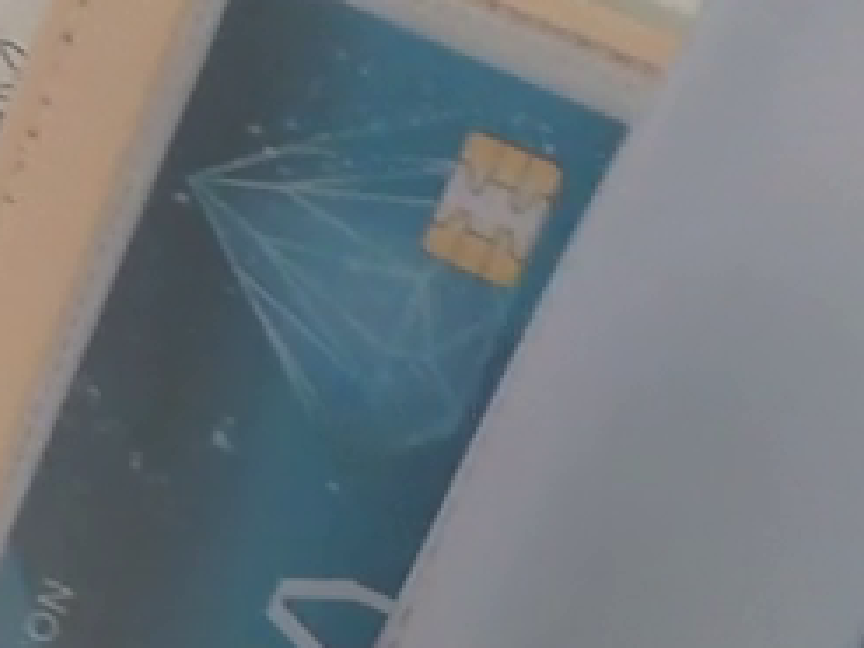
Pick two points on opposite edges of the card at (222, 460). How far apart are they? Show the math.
Physical size: about 3.5 cm
Endpoints: (49, 386), (418, 545)
Size in the image = sqrt((418 - 49)^2 + (545 - 386)^2) = 402 px
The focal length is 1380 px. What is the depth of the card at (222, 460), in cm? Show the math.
Depth = focal length * physical size / size in the image = 1380 * 3.5 / 402 = 12.0 cm
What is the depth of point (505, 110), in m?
0.12
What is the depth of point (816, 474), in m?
0.12
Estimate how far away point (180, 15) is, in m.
0.12
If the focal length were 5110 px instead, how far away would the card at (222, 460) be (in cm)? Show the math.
Depth = focal length * physical size / size in the image = 5110 * 3.5 / 402 = 44.5 cm
